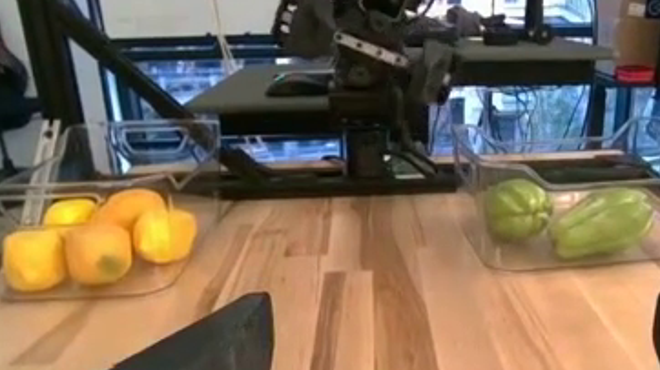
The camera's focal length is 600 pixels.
[request] If the two objects switched spots, which would shift right in the camera's view, the yellow toy lemon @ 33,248 or the smooth orange fruit @ 139,199?
A: the yellow toy lemon
B: the smooth orange fruit
[reply] A: the yellow toy lemon
[request] Someone directly behind the camera, looking where it looks, wants to face the yellow toy lemon. Should they turn left or right?
A: left
B: right
[reply] A: left
